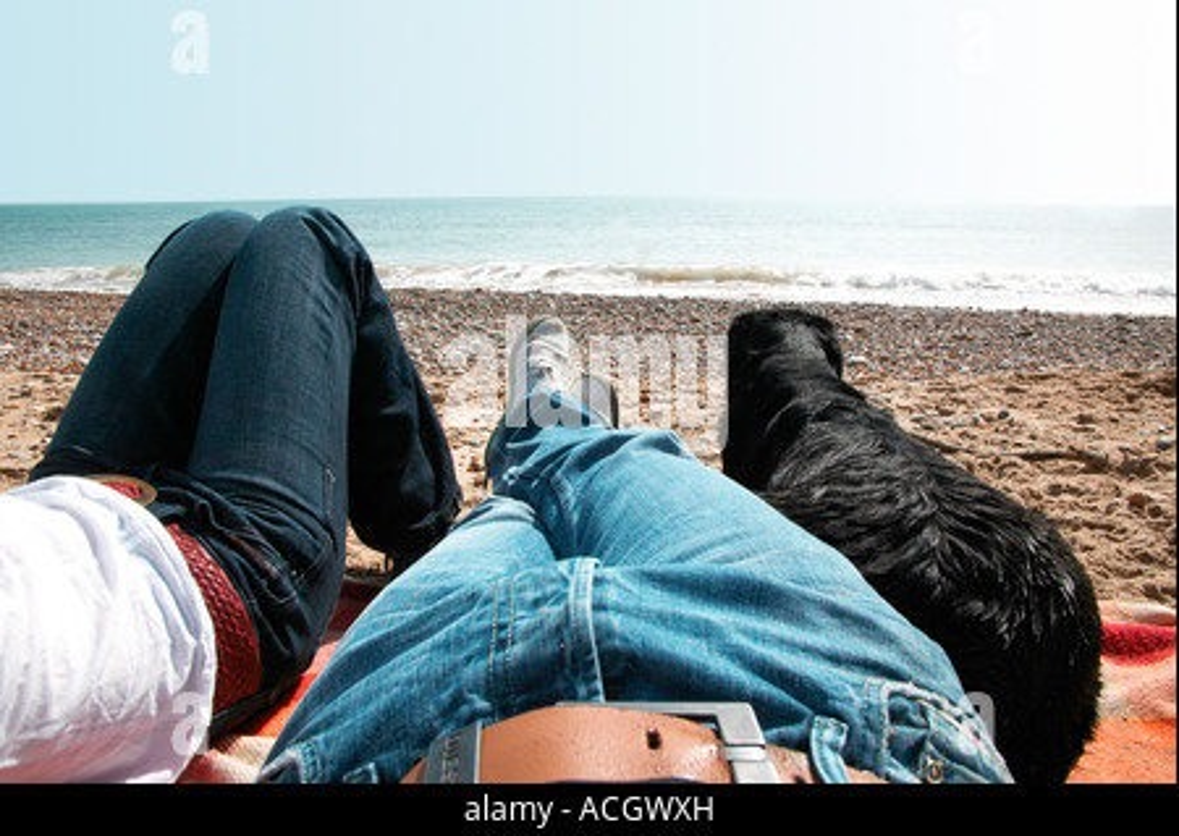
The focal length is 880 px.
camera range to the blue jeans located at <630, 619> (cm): 50.2
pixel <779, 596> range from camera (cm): 53.8
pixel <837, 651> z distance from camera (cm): 50.5
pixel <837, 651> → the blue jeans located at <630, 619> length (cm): 12.0
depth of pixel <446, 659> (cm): 50.7
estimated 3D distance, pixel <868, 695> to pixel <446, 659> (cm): 23.6
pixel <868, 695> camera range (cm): 48.1
